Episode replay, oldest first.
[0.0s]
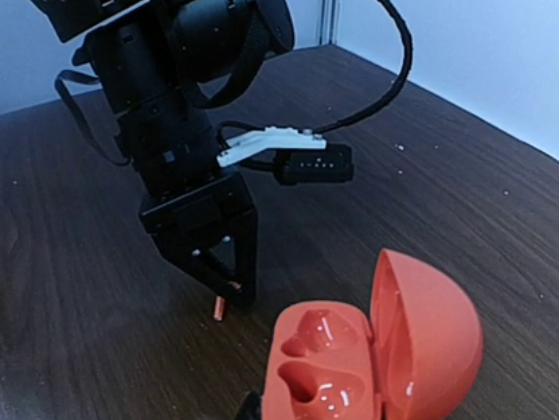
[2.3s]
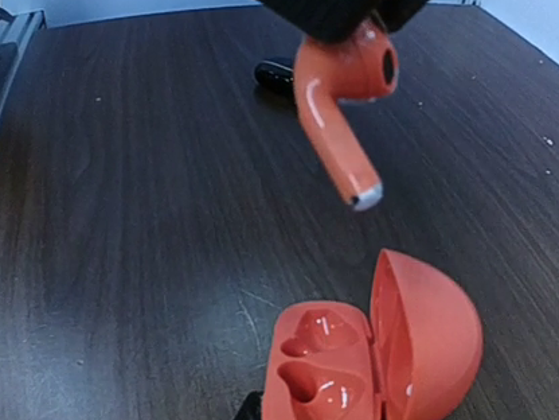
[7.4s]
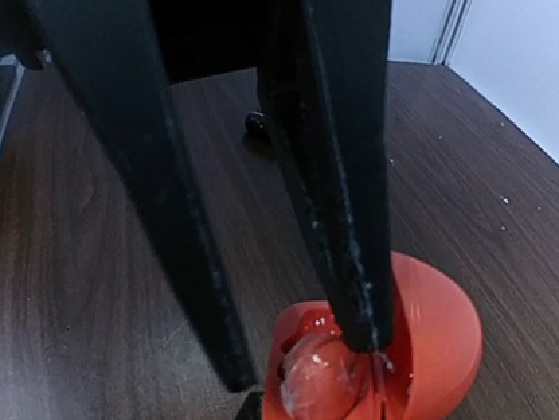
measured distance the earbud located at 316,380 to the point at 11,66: 0.594 meters
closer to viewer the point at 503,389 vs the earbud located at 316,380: the earbud located at 316,380
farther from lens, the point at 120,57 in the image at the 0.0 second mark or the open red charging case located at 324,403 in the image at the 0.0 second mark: the point at 120,57 in the image at the 0.0 second mark
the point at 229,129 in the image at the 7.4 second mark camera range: 0.483 meters
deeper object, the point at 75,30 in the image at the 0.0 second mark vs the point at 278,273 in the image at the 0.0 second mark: the point at 278,273 in the image at the 0.0 second mark
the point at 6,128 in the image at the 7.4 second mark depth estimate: 0.413 meters
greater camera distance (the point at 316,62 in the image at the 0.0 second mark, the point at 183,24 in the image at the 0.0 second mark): the point at 316,62 in the image at the 0.0 second mark
